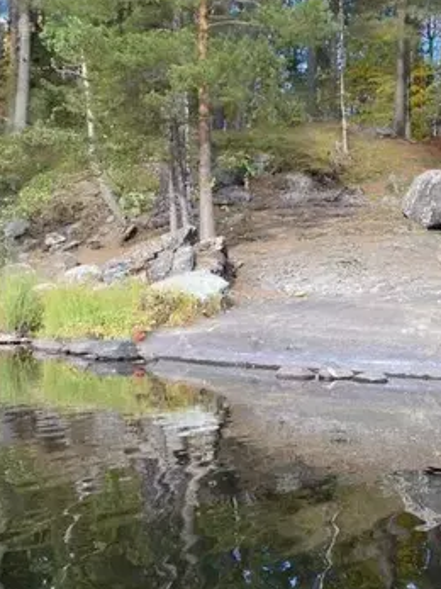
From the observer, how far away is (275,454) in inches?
255

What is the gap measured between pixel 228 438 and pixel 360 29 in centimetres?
1652

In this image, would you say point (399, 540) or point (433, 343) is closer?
point (399, 540)

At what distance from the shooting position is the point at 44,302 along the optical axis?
13.0 meters

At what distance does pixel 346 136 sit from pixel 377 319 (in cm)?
1221

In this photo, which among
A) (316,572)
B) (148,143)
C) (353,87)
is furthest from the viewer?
(353,87)

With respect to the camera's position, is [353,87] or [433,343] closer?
[433,343]

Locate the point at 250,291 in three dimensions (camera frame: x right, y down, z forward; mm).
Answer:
(477, -58, 12757)

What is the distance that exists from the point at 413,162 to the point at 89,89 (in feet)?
30.2

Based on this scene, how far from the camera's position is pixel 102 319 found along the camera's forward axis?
12.2 metres

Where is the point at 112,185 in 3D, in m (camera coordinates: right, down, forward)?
(-2.33, -2.40, 18.39)

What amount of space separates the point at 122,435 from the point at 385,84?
69.2 ft

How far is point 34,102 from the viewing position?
21.6m

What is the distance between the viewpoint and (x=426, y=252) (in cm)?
1370

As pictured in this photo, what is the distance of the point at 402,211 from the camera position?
1690 cm

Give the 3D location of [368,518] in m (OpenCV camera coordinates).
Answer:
(0.89, 1.34, 4.90)

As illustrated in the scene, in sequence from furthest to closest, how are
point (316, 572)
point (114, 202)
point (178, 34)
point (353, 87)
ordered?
point (353, 87) → point (114, 202) → point (178, 34) → point (316, 572)

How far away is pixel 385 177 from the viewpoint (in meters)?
19.9

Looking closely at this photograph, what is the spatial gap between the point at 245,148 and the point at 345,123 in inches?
176

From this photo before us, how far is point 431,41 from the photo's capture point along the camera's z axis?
26.7 meters

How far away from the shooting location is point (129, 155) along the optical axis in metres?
15.2

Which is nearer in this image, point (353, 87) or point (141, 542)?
point (141, 542)

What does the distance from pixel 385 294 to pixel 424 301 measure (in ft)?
2.12
